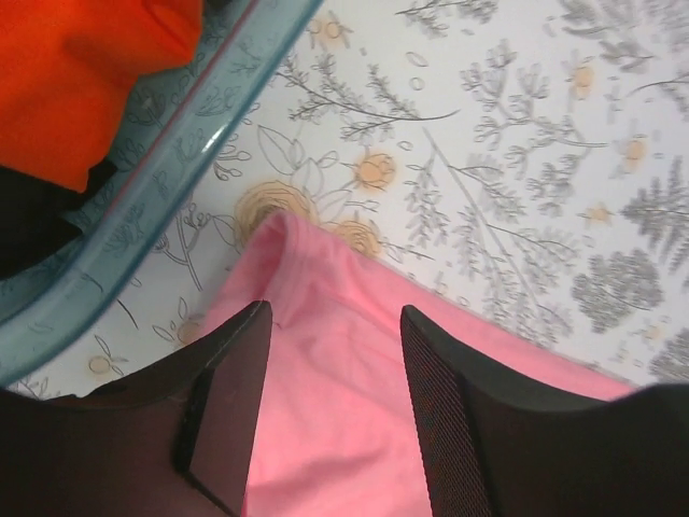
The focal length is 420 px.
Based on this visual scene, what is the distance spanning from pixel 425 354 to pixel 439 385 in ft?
0.046

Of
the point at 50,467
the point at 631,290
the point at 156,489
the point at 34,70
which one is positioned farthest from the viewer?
the point at 631,290

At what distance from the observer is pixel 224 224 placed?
19.5 centimetres

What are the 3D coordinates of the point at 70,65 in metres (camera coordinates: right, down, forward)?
(-0.081, -0.060, 0.128)

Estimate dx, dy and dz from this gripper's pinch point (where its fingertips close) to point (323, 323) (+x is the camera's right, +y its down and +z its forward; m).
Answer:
(-0.005, 0.012, 0.061)

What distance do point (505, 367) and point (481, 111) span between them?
16.9 cm

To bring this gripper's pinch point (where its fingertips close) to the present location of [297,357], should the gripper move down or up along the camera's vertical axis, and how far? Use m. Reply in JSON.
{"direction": "down", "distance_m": 0.029}

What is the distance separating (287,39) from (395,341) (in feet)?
0.507

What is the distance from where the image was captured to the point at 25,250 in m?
0.151

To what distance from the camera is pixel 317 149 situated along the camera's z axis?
0.200m

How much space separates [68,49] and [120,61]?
0.017 metres

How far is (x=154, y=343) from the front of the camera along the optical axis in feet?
0.640

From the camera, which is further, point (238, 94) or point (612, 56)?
point (612, 56)

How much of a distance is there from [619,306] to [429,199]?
6.05 inches

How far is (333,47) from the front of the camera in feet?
0.637

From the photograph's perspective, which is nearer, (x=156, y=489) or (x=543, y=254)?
(x=156, y=489)

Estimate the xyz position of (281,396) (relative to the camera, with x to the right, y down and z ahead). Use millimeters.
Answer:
(-28, 68, 215)

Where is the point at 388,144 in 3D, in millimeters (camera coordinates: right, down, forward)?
(26, -58, 209)

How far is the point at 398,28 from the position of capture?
0.201 metres

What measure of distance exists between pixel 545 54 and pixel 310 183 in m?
0.146

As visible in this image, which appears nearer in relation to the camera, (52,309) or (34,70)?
(34,70)

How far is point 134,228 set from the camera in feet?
0.606

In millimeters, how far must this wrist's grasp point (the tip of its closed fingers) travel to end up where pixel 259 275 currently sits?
61

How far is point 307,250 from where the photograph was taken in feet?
0.663

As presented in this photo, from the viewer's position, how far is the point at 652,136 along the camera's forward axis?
0.827 ft

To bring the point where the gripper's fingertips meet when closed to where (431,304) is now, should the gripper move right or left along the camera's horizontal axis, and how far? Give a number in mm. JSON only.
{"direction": "right", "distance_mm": 53}

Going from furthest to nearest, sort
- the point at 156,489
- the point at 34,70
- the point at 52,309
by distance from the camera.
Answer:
the point at 52,309
the point at 34,70
the point at 156,489
